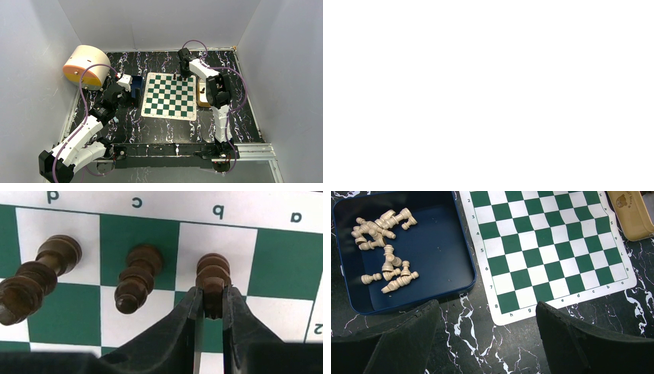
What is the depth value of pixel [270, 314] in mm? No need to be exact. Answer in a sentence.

Pixel [270, 314] lies at roughly 180mm from the camera.

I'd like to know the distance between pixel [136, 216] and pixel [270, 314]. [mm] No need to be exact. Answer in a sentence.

Measured in 3D, the distance from pixel [136, 216] to pixel [270, 314] is 86mm.

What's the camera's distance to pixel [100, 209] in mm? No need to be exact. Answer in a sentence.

In camera coordinates, pixel [100, 209] has a depth of 165mm.

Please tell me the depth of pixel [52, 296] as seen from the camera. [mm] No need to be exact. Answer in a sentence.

The scene depth at pixel [52, 296] is 188mm.

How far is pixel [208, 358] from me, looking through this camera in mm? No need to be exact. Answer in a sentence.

From where the picture was taken, pixel [208, 358] is about 196mm away.

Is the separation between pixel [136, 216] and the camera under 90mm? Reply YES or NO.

NO

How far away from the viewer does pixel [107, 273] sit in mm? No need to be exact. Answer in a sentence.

The distance between the lens and pixel [107, 273] is 179mm.

